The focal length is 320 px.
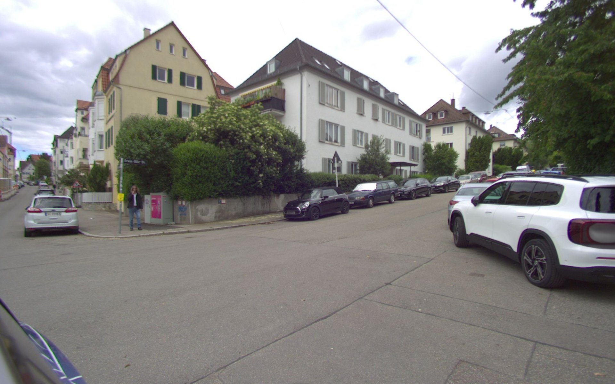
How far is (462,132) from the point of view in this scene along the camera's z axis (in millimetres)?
53829

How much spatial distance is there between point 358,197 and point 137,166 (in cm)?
1133

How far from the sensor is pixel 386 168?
27432 mm

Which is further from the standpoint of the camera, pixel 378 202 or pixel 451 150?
pixel 451 150

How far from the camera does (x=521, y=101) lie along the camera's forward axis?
8.68 m

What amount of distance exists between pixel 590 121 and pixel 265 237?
8.99 meters

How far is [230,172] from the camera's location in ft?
49.8

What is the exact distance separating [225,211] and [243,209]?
3.60 ft

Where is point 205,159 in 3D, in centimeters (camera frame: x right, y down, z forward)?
(-434, -137, 1433)

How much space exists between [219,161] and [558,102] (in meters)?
12.7

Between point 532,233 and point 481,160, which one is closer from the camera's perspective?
point 532,233

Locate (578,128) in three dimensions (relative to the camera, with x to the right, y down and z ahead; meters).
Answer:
(7.30, -1.62, 8.48)

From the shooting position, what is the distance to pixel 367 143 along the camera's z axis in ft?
90.7

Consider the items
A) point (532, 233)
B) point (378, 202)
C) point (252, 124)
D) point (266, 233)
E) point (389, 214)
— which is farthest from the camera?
point (378, 202)

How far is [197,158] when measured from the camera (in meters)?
14.0

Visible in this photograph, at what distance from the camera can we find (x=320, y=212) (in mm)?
14826

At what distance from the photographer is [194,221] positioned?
14.2 m

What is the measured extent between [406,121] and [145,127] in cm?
2977

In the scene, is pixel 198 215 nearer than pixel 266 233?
No

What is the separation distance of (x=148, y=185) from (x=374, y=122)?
22.1 metres

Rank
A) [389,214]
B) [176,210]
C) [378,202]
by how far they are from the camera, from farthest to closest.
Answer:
[378,202]
[176,210]
[389,214]

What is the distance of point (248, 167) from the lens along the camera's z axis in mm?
17028

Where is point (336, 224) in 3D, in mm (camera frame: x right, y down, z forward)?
(1263, 1216, 11822)
